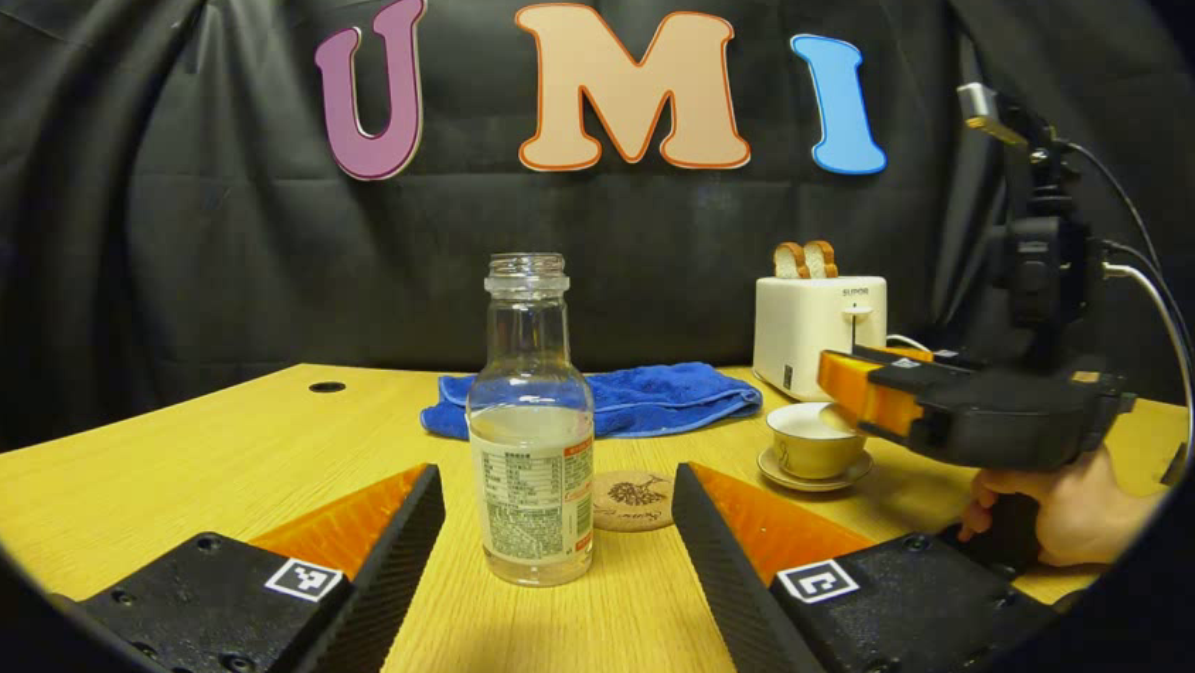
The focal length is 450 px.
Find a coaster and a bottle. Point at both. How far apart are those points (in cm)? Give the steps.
Coaster: pixel (635, 495), depth ≈ 28.6 cm
Bottle: pixel (527, 396), depth ≈ 18.0 cm
Difference in the image plane ≈ 14.1 cm
Depth difference = 28.6 - 18.0 = 10.6 cm
Total distance = √(difference in the image plane² + depth difference²) = √(14.1² + 10.6²) = 17.6 cm
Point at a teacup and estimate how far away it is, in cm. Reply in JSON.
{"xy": [817, 448], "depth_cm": 24.6}
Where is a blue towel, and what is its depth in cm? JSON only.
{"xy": [653, 398], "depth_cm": 45.5}
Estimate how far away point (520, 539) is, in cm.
18.1
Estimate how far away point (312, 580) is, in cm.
6.2
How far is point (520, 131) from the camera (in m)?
0.592
